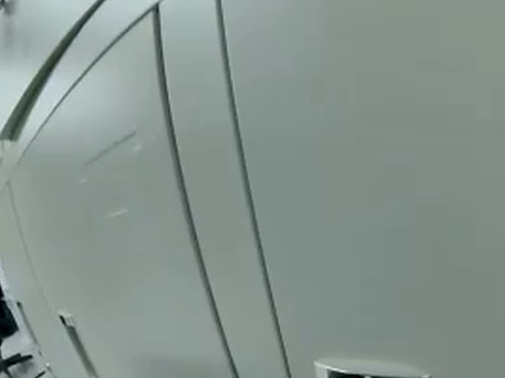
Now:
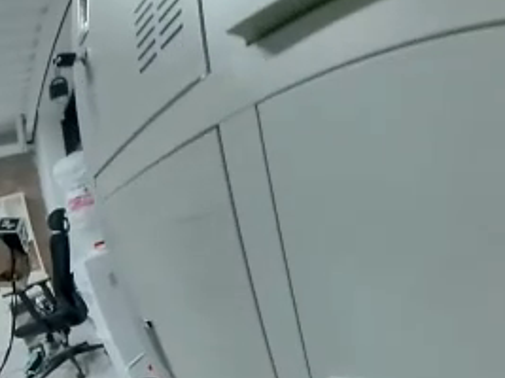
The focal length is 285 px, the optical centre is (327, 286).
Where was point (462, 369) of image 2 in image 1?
[67, 291]
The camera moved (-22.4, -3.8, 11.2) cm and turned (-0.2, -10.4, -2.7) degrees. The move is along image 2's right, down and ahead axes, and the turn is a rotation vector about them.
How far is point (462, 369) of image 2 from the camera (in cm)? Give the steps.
In image 1: (67, 291)
Lens distortion: too large to triangulate
Estimated depth ≈ 10.5 cm
